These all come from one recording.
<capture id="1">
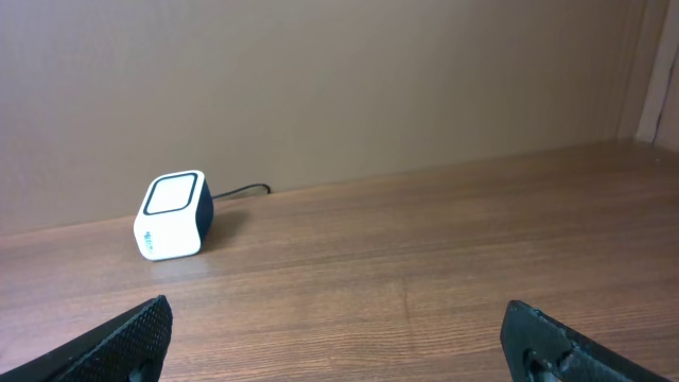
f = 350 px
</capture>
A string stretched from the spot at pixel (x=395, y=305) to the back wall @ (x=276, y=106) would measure 37.3 cm.
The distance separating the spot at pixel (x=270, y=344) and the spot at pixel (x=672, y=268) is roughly 38.7 cm.
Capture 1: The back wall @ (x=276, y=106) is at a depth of 56.6 cm.
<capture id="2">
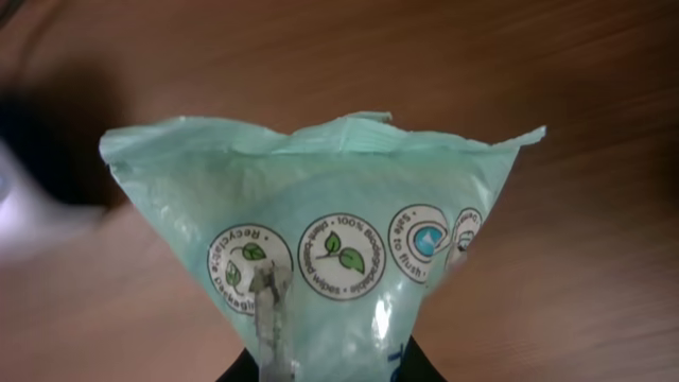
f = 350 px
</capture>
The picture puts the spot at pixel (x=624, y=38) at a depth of 23.1 cm.
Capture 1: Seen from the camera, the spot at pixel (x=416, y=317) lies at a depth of 32.0 cm.
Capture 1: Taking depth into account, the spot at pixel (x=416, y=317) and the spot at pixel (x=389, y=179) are 31.0 cm apart.
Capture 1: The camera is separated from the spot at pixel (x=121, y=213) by 64.9 cm.
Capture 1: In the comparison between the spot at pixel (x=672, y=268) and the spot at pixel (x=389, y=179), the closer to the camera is the spot at pixel (x=672, y=268).
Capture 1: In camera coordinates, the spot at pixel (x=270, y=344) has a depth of 32.0 cm.
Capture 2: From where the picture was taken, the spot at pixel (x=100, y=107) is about 25.5 cm away.
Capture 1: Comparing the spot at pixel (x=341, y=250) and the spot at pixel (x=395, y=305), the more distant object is the spot at pixel (x=341, y=250).
